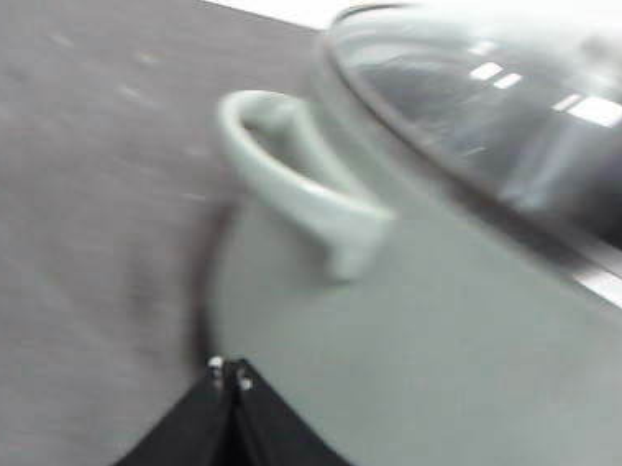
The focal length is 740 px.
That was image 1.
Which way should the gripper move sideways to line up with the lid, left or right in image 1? right
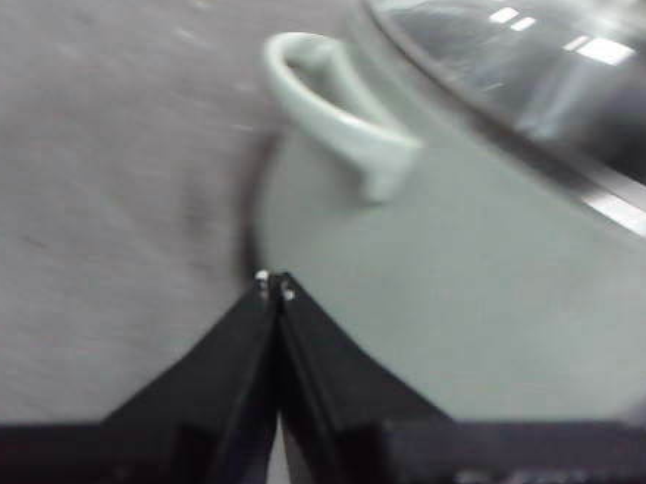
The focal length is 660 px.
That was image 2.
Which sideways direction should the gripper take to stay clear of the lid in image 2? left
